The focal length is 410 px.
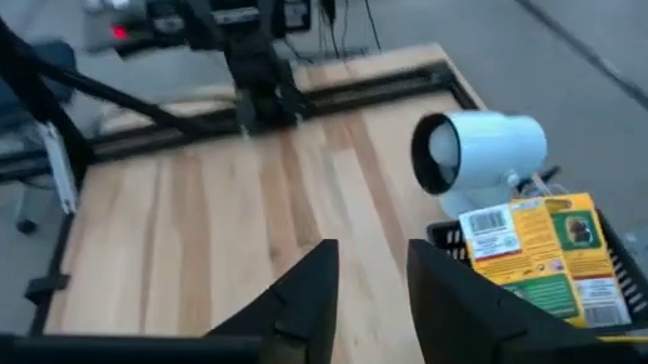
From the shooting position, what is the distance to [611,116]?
1983 millimetres

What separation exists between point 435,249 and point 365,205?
0.558m

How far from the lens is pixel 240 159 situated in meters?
0.754

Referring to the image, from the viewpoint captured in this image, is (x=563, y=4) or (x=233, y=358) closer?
(x=233, y=358)

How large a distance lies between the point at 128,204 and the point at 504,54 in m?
2.380

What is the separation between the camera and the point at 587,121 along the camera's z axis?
6.496 feet

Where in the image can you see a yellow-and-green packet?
[544, 263]

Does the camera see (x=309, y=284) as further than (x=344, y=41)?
No

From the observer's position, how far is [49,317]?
1.898 feet

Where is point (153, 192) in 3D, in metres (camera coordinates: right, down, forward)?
(-0.300, 0.018, 0.723)

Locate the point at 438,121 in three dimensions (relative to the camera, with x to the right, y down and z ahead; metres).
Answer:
(0.152, -0.079, 0.535)

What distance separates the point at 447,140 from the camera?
526 millimetres

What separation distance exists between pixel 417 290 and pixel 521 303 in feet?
0.098

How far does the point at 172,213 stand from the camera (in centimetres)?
68.4

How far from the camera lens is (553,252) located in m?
0.327

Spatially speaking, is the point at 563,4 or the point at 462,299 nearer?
the point at 462,299

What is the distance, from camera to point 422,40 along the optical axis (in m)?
2.625

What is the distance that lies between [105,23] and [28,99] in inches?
18.01
